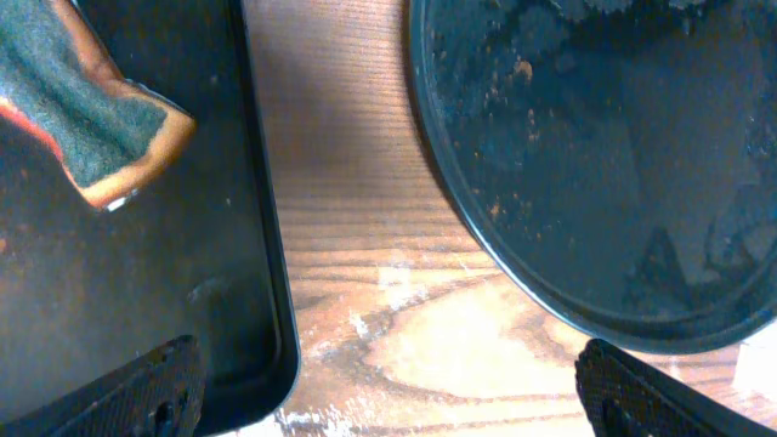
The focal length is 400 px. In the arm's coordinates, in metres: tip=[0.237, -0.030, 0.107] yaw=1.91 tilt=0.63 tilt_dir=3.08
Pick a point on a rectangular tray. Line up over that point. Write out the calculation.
Rectangular tray: at (125, 278)
Going straight down, the gripper lands at: (328, 308)
Gap right in the image ≈ -0.094 m
Gap up in the image ≈ 0.016 m
Image right, in the arm's axes = (cos(yaw), sin(yaw)) = (cos(1.91), sin(1.91)) = (-0.333, 0.943)
Image up, in the arm's axes = (-sin(yaw), cos(yaw)) = (-0.943, -0.333)
Move = gap right · image right + gap up · image up = -0.094 · (-0.333, 0.943) + 0.016 · (-0.943, -0.333) = (0.016, -0.094) m
Goal = tip + move = (0.237, -0.030) + (0.016, -0.094) = (0.253, -0.124) m
Distance to move = √(0.016² + (-0.094)²) = 0.095 m
Lined up already (within 0.02 m)? 0.095 ≥ 0.02, so no
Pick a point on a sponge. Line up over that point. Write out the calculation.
Sponge: at (114, 132)
Going straight down, the gripper lands at: (328, 308)
Gap right in the image ≈ -0.093 m
Gap up in the image ≈ 0.075 m
Image right, in the arm's axes = (cos(yaw), sin(yaw)) = (cos(1.91), sin(1.91)) = (-0.333, 0.943)
Image up, in the arm's axes = (-sin(yaw), cos(yaw)) = (-0.943, -0.333)
Move = gap right · image right + gap up · image up = -0.093 · (-0.333, 0.943) + 0.075 · (-0.943, -0.333) = (-0.040, -0.113) m
Goal = tip + move = (0.237, -0.030) + (-0.040, -0.113) = (0.197, -0.143) m
Distance to move = √((-0.040)² + (-0.113)²) = 0.120 m
Lined up already (within 0.02 m)? 0.120 ≥ 0.02, so no
